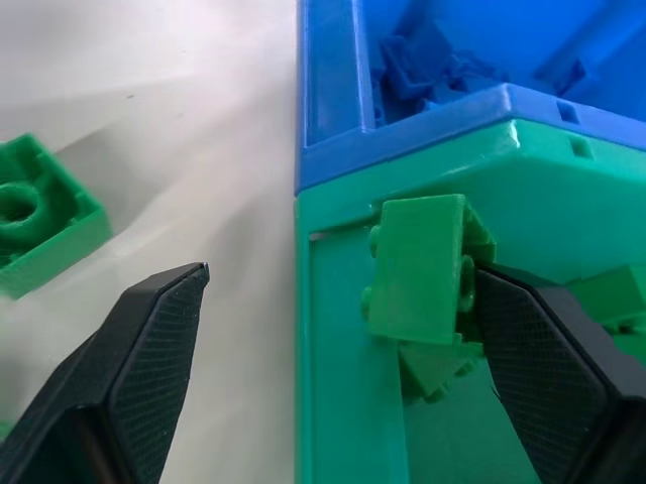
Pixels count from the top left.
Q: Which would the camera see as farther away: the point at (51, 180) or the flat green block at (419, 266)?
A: The point at (51, 180).
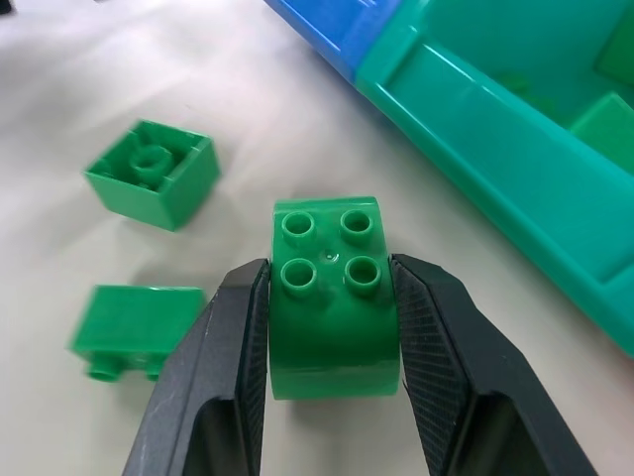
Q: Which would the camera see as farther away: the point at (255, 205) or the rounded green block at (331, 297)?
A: The point at (255, 205).
